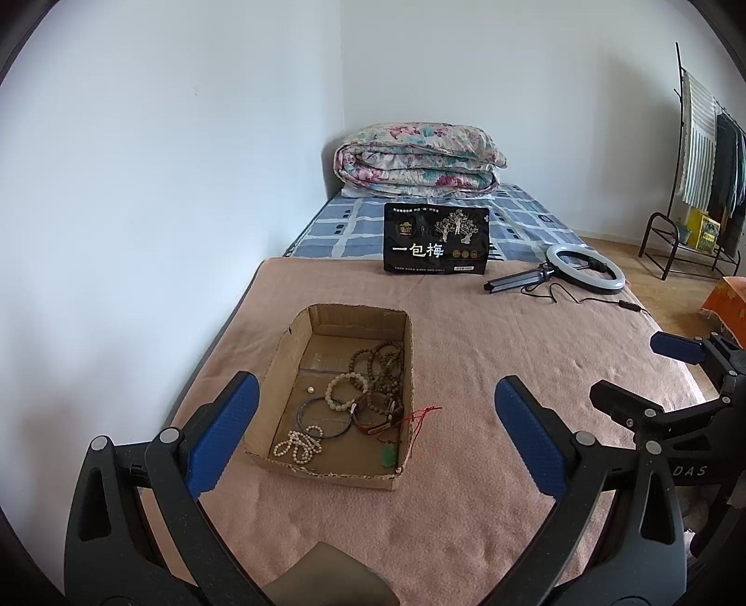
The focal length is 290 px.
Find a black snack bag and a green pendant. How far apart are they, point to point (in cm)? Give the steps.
Black snack bag: pixel (436, 240), depth ≈ 60.5 cm
Green pendant: pixel (388, 455), depth ≈ 29.8 cm
Gap across the image ≈ 32.5 cm
Depth gap = 60.5 - 29.8 = 30.7 cm
Distance = √(gap across the image² + depth gap²) = √(32.5² + 30.7²) = 44.7 cm
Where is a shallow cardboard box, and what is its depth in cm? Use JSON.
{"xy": [299, 345], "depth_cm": 42.7}
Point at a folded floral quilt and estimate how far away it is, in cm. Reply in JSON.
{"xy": [420, 161], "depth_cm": 111.2}
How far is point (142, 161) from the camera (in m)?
0.271
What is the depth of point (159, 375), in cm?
33.3
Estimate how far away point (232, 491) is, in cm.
25.4
